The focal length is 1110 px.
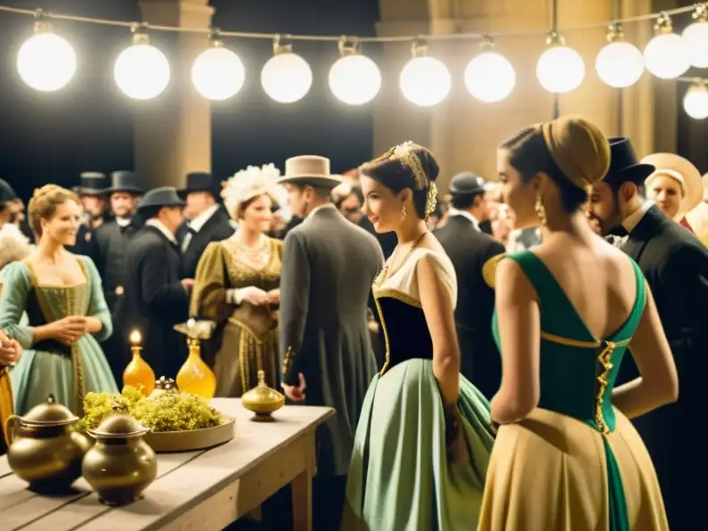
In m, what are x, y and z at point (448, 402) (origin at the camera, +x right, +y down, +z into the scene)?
(0.31, 0.45, 3.61)

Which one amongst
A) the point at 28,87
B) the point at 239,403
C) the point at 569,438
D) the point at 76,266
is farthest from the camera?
the point at 28,87

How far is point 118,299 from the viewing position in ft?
22.5

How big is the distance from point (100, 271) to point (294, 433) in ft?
12.9

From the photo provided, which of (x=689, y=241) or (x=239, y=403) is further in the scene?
(x=239, y=403)

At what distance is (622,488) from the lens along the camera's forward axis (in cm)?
275

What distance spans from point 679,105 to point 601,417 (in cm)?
950

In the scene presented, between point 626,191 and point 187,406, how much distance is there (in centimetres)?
166

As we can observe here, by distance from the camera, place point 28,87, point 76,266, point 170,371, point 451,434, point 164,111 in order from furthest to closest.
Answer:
point 28,87
point 164,111
point 170,371
point 76,266
point 451,434

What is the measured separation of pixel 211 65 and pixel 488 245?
1732mm

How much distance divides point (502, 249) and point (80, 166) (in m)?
6.58

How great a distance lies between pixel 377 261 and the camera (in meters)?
5.08

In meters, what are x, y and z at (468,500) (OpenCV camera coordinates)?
(0.38, 0.77, 3.63)

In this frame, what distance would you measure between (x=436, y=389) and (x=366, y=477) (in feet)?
1.28

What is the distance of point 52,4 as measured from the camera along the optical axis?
423 inches

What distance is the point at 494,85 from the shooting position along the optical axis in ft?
20.8

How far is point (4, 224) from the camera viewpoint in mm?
7188

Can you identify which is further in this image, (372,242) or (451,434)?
(372,242)

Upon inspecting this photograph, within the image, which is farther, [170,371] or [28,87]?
[28,87]

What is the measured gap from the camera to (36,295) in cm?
520

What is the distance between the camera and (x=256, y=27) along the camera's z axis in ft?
37.0

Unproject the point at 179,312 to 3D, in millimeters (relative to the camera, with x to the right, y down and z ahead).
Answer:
(-1017, 273, 6479)

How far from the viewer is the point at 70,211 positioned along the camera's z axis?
524 cm
